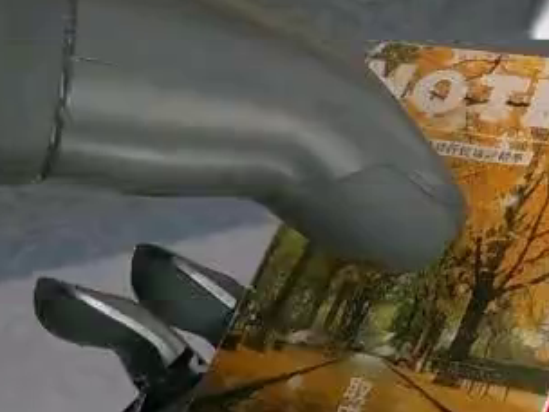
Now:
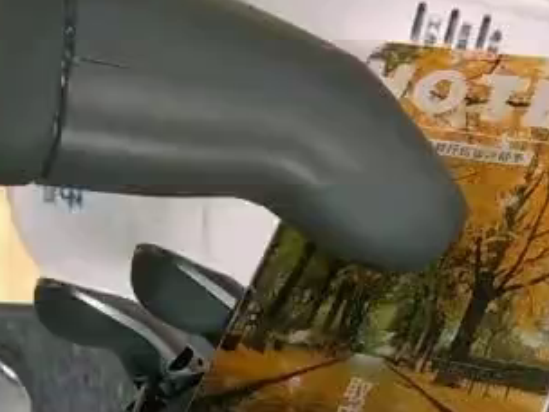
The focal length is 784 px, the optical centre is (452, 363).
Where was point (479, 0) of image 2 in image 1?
out of view
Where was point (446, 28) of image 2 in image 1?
out of view
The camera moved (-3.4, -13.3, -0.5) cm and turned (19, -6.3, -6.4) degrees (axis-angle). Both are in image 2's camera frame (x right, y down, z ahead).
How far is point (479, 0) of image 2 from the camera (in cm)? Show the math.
In image 1: out of view, so can't triangulate
Estimated depth: about 16.8 cm
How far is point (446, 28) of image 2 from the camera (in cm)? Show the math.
In image 1: out of view, so can't triangulate
Estimated depth: about 16.8 cm
